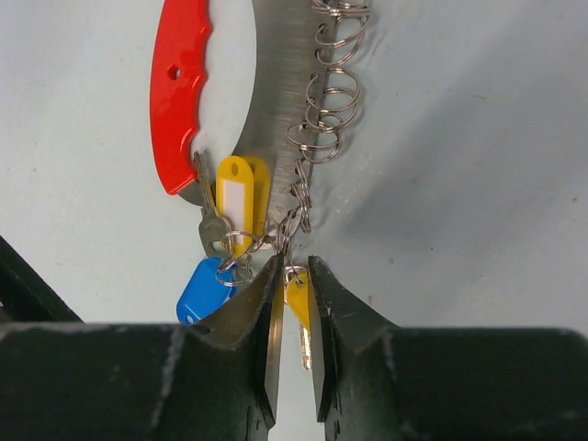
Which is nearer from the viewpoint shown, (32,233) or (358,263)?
(358,263)

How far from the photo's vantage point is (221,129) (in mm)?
174

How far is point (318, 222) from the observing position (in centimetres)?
16.5

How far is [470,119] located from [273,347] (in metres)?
0.114

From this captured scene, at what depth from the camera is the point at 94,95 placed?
196 millimetres

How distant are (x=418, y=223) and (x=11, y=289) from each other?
0.274 m

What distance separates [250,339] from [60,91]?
0.209 metres

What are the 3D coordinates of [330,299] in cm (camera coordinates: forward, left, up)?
(9.6, -0.9, -2.1)

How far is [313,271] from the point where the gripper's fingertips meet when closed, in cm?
2.8

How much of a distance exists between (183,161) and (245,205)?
4.3 cm

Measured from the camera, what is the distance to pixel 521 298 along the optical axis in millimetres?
143

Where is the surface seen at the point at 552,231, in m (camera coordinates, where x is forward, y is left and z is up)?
(0.136, -0.097, -0.003)

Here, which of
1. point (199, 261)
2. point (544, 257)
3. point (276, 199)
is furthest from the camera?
point (199, 261)

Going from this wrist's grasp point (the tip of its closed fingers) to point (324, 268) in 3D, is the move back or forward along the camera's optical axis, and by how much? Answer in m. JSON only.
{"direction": "back", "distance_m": 0.023}

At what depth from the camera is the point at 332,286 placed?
107mm

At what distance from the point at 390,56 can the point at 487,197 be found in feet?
0.226

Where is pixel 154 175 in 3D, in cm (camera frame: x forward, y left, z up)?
(19.1, 7.6, 2.5)

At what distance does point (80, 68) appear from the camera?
0.196 meters

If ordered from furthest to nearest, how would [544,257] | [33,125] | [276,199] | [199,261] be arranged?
[33,125] > [199,261] > [276,199] > [544,257]

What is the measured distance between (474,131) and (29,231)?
0.853 ft

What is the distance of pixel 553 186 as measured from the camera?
0.134 meters

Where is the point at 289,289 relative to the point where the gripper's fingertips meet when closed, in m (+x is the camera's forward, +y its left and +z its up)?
(0.018, 0.003, -0.014)

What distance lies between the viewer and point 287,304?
0.576 feet

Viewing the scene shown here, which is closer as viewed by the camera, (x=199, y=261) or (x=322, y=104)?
(x=322, y=104)

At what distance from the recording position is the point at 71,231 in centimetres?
21.6

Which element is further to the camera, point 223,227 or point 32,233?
point 32,233

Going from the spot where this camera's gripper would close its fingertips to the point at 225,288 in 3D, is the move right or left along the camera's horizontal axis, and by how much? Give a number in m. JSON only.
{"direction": "left", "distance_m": 0.035}
